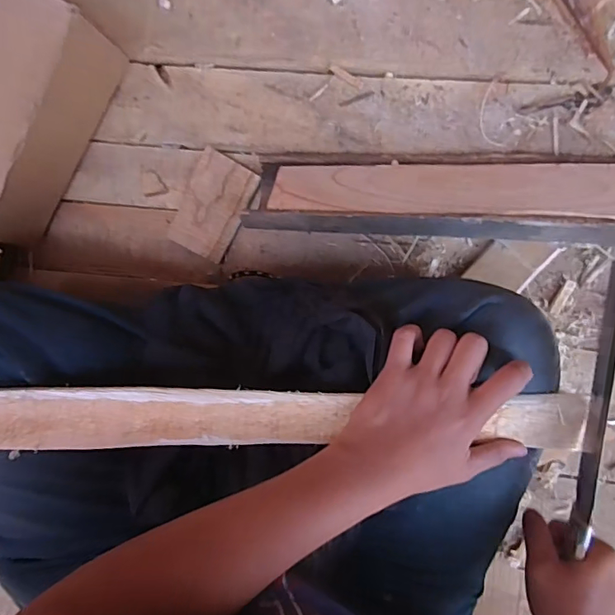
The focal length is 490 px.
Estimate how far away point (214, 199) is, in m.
0.570
